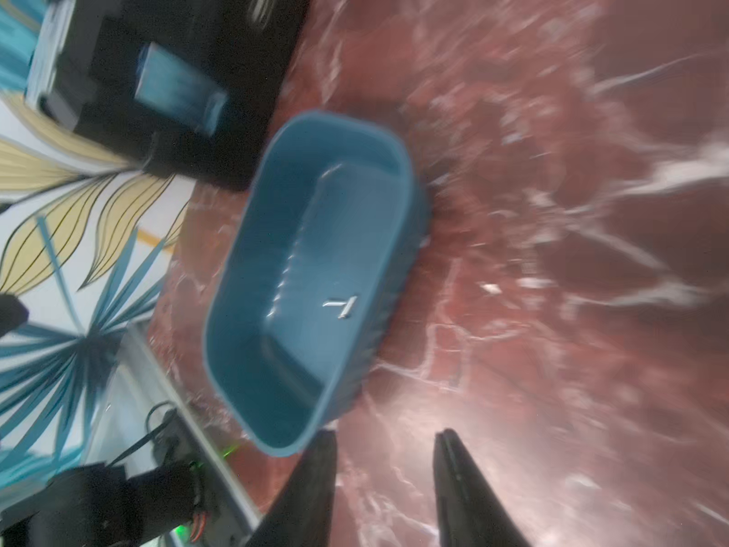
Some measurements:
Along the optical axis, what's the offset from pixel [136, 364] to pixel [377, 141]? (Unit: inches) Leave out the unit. -11.6
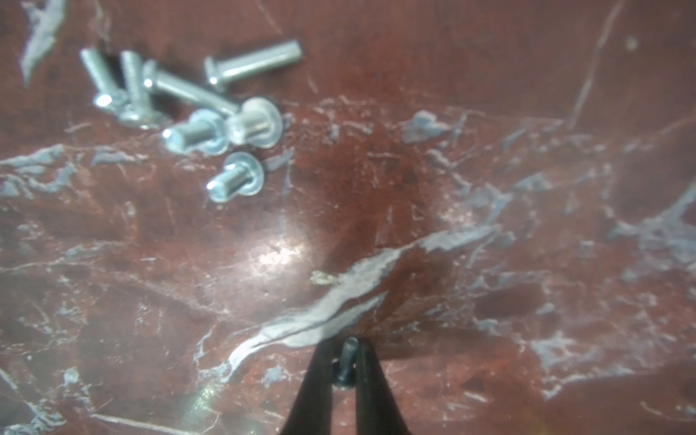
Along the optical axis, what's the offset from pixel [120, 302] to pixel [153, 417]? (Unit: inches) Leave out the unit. 1.3
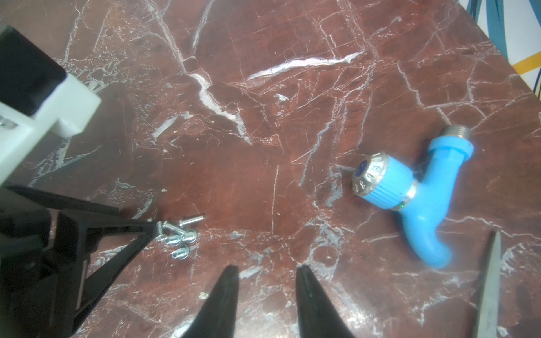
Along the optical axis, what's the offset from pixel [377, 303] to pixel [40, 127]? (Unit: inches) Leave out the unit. -2.3
